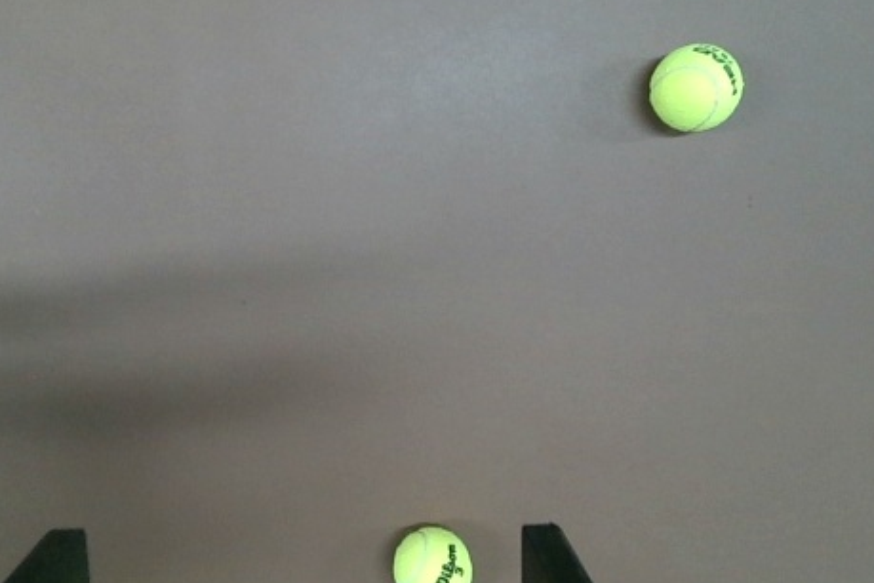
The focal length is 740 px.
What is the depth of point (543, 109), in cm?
60.7
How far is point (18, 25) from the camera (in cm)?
60.2
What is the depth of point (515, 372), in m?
0.64
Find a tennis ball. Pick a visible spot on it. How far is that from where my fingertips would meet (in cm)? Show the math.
Where the fingertips would meet: pixel (306, 536), depth ≈ 16.4 cm
Tennis ball: pixel (699, 79), depth ≈ 54.4 cm
Ahead = object depth - fingertip depth = 54.4 - 16.4 = 38.0 cm
Right of the fingertips ≈ 26.7 cm
Down from the fingertips ≈ -20.0 cm
Straight-line distance = sqrt(ahead^2 + right^2 + down^2) = sqrt(38.0^2 + 26.7^2 + (-20.0)^2) = 50.6 cm
